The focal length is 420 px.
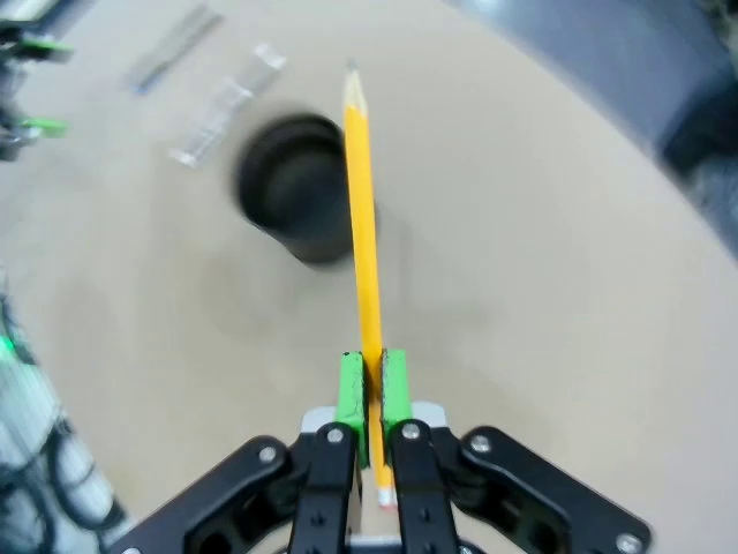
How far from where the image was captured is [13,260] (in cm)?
38.3

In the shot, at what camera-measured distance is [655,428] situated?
11.17 inches

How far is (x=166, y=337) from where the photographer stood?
343 millimetres

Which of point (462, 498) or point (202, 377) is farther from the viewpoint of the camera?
point (202, 377)

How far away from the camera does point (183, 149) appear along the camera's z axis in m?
0.373

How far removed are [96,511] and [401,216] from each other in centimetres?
60.5

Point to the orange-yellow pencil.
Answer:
(363,231)

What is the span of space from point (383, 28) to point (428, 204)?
200 millimetres

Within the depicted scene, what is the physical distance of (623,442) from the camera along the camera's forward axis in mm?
286

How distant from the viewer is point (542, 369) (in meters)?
0.306

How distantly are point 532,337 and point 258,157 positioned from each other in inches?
9.51

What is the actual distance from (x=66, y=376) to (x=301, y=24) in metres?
0.449

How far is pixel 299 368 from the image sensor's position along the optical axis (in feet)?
1.073

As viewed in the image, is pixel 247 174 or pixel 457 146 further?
pixel 457 146

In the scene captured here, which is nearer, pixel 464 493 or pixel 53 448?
pixel 464 493

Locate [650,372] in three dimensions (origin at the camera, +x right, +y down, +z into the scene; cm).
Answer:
(23.8, 7.4, 29.3)

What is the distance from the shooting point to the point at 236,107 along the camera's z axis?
373mm

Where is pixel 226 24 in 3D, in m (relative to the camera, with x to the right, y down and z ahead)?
(-0.165, -0.299, 0.395)
